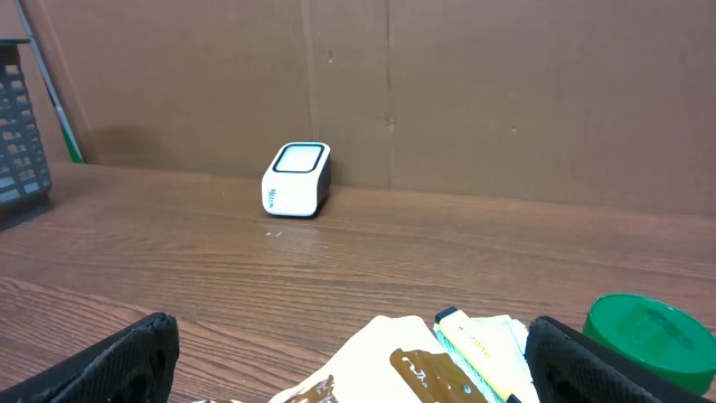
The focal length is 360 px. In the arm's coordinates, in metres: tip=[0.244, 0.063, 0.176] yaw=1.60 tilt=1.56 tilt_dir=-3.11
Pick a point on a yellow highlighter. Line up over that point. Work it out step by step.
Yellow highlighter: at (476, 348)
Where the gripper would land: below the picture
Error right in the picture ≈ 0.086 m
Error up in the picture ≈ 0.133 m
Picture right, in the arm's axes = (cos(yaw), sin(yaw)) = (cos(1.60), sin(1.60)) = (-0.029, 1.000)
Picture up, in the arm's axes = (-sin(yaw), cos(yaw)) = (-1.000, -0.029)
Move = error right · picture right + error up · picture up = 0.086 · (-0.029, 1.000) + 0.133 · (-1.000, -0.029) = (-0.135, 0.082) m
Goal = tip + move = (0.244, 0.063) + (-0.135, 0.082) = (0.109, 0.145) m
Distance to move = √((-0.135)² + 0.082²) = 0.158 m
Lined up before the move (within 0.02 m)? 0.158 ≥ 0.02, so no
